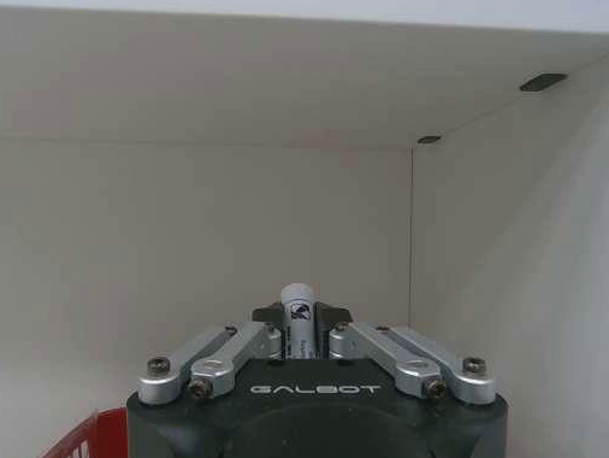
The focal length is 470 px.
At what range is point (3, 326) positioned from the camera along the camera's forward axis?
364 millimetres

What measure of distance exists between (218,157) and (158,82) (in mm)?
164

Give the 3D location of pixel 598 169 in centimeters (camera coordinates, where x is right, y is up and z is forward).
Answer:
(11.2, 2.3, 18.4)

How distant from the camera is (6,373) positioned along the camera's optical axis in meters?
0.364

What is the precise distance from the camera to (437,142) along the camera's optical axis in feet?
1.128

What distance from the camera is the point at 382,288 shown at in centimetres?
39.6

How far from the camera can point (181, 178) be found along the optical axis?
0.378m

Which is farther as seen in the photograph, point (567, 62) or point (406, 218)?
point (406, 218)

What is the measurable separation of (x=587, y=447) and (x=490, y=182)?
0.134m

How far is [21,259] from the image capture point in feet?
1.198

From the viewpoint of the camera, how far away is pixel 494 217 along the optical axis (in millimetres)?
264

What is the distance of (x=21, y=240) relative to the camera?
36.5 centimetres

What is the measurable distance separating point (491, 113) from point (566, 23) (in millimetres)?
107

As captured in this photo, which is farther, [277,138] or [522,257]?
[277,138]

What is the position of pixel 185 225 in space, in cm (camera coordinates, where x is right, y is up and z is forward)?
(-9.7, 0.3, 37.9)

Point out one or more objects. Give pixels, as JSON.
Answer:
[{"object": "white cylindrical marker", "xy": [296, 321]}]

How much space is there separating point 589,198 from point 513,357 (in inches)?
3.62

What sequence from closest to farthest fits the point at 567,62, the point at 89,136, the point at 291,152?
the point at 567,62
the point at 89,136
the point at 291,152
